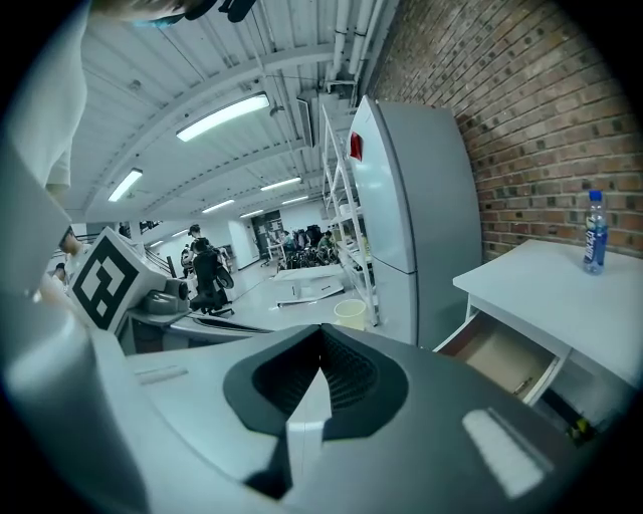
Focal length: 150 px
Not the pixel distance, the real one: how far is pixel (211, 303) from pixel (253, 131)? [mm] About 2780 mm.
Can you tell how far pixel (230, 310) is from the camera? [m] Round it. About 2.11 m.
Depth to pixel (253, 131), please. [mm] About 2050 mm.
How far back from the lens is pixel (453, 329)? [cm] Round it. About 71 cm.
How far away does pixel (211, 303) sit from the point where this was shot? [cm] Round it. About 170 cm.
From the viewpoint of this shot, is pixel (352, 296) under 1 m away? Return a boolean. False
